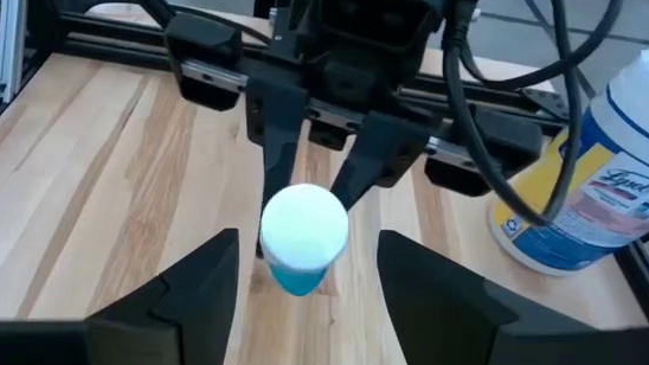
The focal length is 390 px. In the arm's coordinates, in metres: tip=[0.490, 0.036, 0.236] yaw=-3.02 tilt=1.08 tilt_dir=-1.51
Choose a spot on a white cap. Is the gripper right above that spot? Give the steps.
White cap: pixel (303, 228)
Going straight down, the gripper lands at: (310, 244)
Error right in the image ≈ -0.004 m
Error up in the image ≈ -0.003 m
Image right, in the arm's axes = (cos(yaw), sin(yaw)) = (cos(-3.02), sin(-3.02)) = (-0.993, -0.121)
Image up, in the arm's axes = (-sin(yaw), cos(yaw)) = (0.121, -0.993)
Move = error right * image right + error up * image up = -0.004 * (-0.993, -0.121) + (-0.003) * (0.121, -0.993) = (0.004, 0.003) m
Target = tip + move = (0.490, 0.036) + (0.004, 0.003) = (0.494, 0.039) m
Distance to move = sqrt(0.004^2 + 0.003^2) = 0.005 m
Lined up (within 0.02 m)? 0.005 < 0.02, so yes
